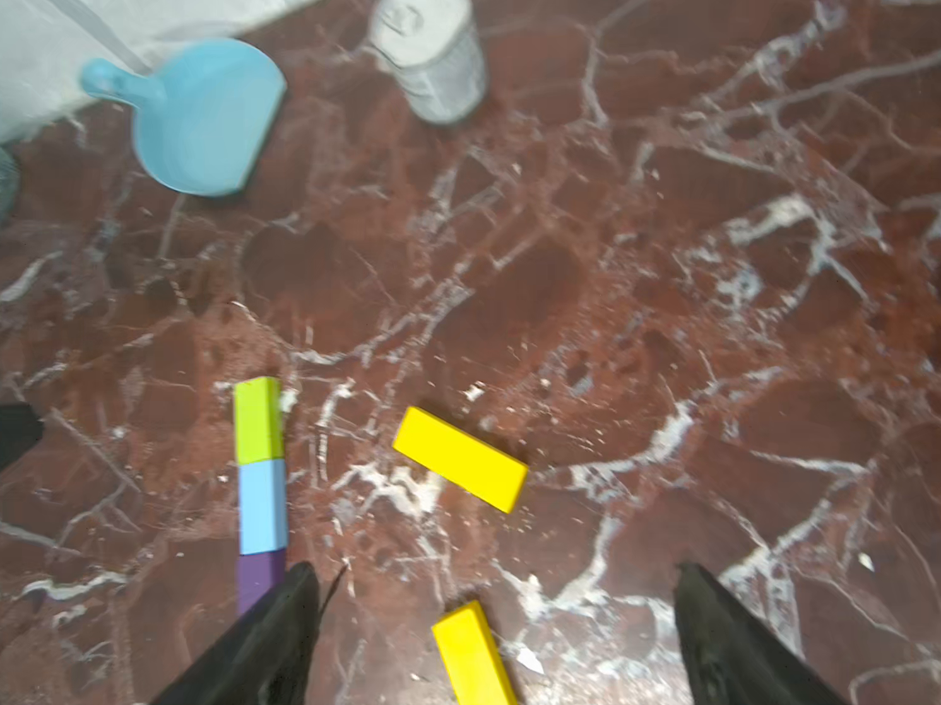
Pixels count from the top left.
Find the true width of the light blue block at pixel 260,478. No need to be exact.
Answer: 34mm
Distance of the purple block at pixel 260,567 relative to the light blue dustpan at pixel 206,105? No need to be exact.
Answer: 408mm
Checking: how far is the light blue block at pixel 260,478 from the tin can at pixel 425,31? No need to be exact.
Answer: 329mm
